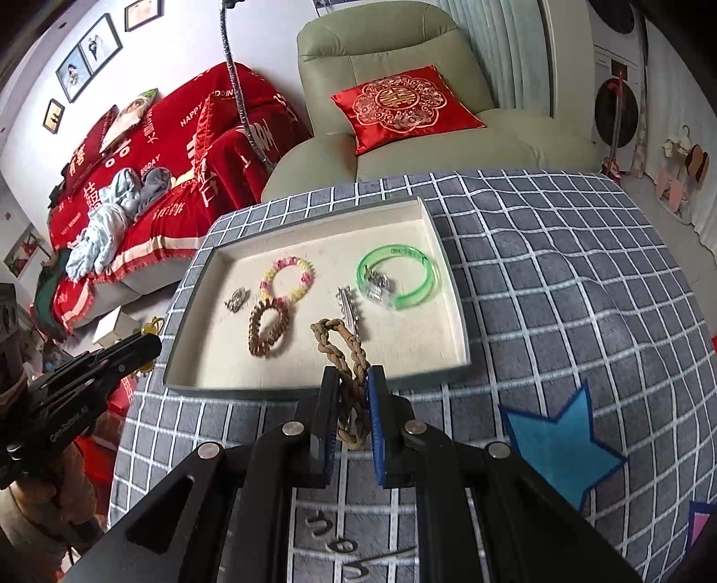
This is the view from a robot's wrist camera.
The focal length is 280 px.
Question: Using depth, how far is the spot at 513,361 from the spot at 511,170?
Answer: Estimated: 0.317 m.

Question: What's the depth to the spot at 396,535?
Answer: Close to 0.141 m.

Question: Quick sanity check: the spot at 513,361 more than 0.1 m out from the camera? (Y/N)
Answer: Y.

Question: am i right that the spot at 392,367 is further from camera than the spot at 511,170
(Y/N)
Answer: N.

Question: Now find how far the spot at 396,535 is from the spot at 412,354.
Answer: About 0.146 m, straight-line.

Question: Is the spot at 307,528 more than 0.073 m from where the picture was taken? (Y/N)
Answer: Y.

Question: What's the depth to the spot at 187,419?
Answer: Around 0.240 m.

